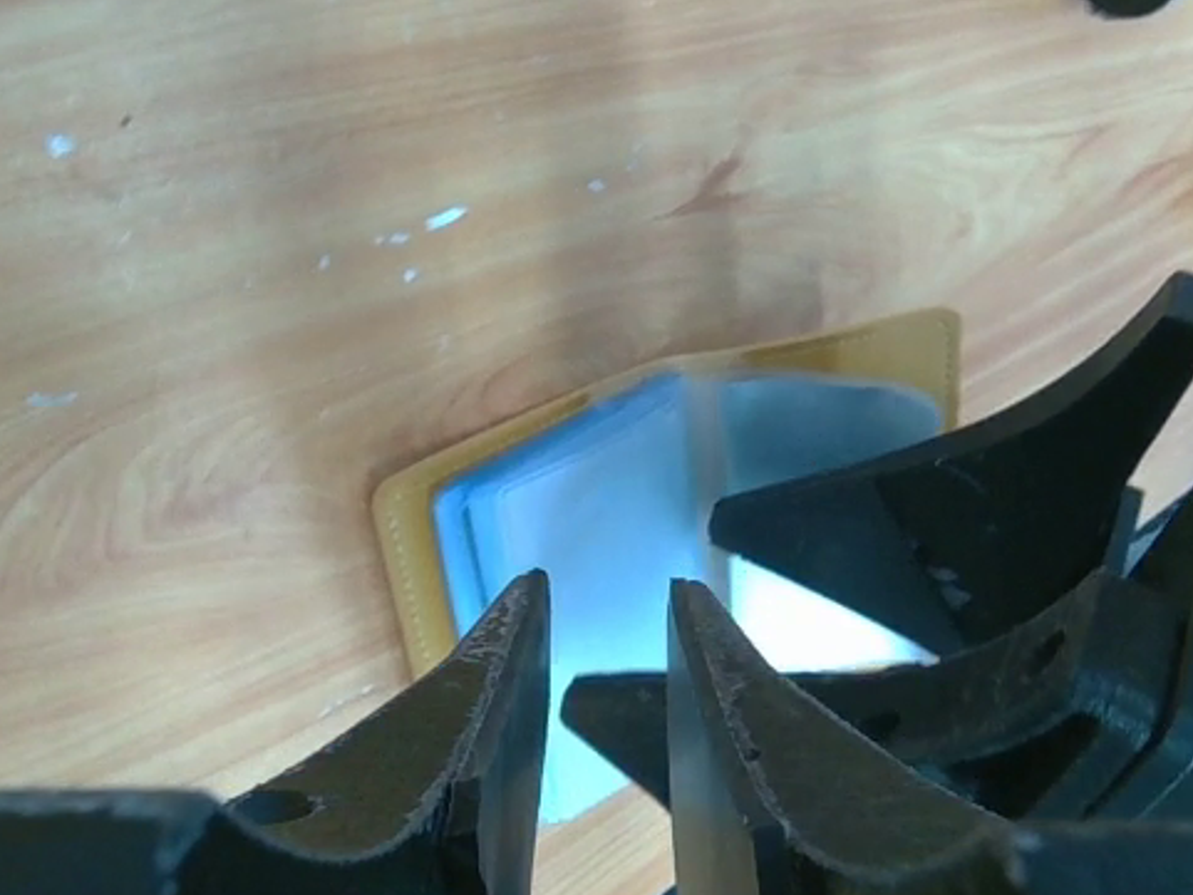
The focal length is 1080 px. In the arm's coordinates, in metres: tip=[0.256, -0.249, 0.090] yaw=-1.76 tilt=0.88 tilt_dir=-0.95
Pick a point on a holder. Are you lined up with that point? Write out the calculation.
Holder: at (589, 479)
Spot straight below the gripper: (337, 466)
Gap right in the image: about 0.053 m
Gap up in the image: about -0.010 m
Image right, in the arm's axes = (cos(yaw), sin(yaw)) = (cos(-1.76), sin(-1.76)) = (-0.188, -0.982)
Image up, in the arm's axes = (-sin(yaw), cos(yaw)) = (0.982, -0.188)
Move = gap right * image right + gap up * image up = 0.053 * (-0.188, -0.982) + (-0.010) * (0.982, -0.188) = (-0.020, -0.050) m
Target = tip + move = (0.256, -0.249) + (-0.020, -0.050) = (0.236, -0.299) m
Length of the move = sqrt((-0.020)^2 + (-0.050)^2) = 0.054 m
Lined up (within 0.02 m)? 0.054 >= 0.02, so no
